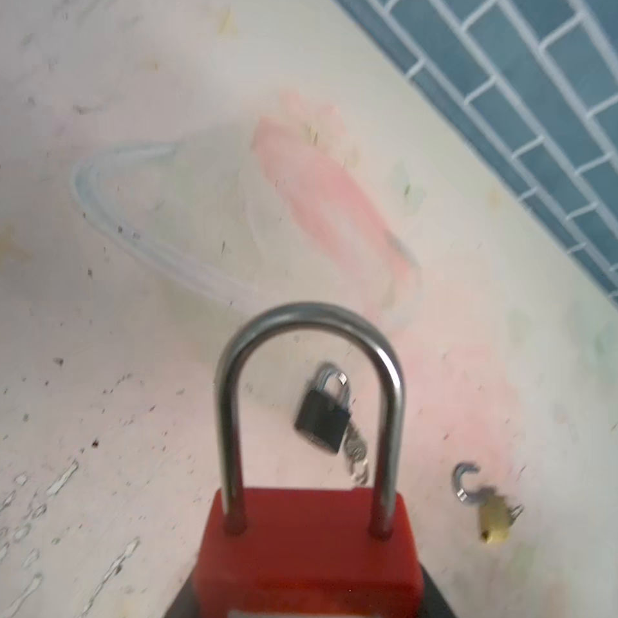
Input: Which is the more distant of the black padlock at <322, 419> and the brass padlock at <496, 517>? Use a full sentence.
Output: Out of the black padlock at <322, 419> and the brass padlock at <496, 517>, the one further from the camera is the brass padlock.
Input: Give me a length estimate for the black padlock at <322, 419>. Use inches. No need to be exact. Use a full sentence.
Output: The actual length of the black padlock at <322, 419> is close to 2 in.
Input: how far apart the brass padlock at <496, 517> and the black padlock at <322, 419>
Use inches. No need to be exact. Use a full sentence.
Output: Between the brass padlock at <496, 517> and the black padlock at <322, 419>, the distance is 8 in.
